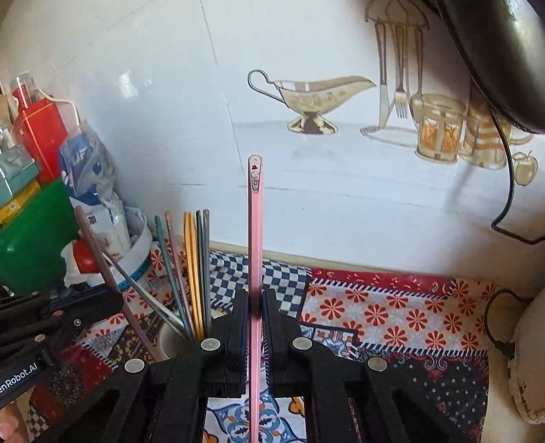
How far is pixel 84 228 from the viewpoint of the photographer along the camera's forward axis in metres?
0.119

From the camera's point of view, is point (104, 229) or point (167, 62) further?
point (104, 229)

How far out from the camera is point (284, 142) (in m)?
0.279

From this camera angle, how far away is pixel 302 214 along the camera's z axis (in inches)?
13.46

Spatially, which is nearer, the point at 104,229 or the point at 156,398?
the point at 156,398

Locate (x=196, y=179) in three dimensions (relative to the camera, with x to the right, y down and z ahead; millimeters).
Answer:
(-119, -67, 364)

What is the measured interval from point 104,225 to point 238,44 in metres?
0.338

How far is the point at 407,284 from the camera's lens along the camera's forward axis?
33.4 cm

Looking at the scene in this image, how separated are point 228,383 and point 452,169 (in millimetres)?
295

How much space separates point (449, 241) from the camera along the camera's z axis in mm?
275

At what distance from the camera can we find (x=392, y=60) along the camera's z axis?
17.5 centimetres

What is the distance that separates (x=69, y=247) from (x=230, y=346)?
455mm

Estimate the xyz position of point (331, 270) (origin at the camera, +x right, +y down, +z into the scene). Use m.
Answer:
(0.093, 0.076, 0.369)

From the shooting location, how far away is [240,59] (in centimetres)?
22.1

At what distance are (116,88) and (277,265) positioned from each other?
1.319 ft

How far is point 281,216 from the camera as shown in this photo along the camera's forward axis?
1.172 feet

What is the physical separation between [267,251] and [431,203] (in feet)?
0.898

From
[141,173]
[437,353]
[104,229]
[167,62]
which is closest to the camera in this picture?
[167,62]

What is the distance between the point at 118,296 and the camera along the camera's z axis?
13.2 centimetres

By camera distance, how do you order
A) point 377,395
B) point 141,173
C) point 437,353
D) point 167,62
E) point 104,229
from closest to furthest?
point 377,395, point 167,62, point 437,353, point 104,229, point 141,173

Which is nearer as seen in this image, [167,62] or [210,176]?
[167,62]

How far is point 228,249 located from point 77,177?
289 mm

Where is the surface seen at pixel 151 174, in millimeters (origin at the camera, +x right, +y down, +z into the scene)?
(-214, -87, 388)
